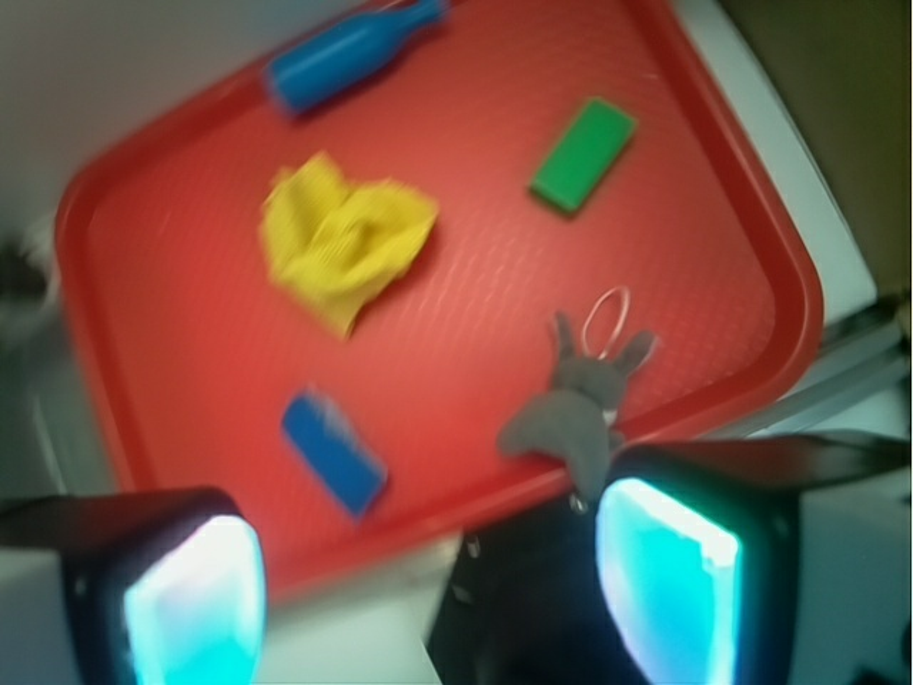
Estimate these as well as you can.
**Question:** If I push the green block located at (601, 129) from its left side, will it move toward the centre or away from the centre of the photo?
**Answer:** away from the centre

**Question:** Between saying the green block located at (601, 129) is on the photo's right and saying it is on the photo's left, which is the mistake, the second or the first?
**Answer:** the second

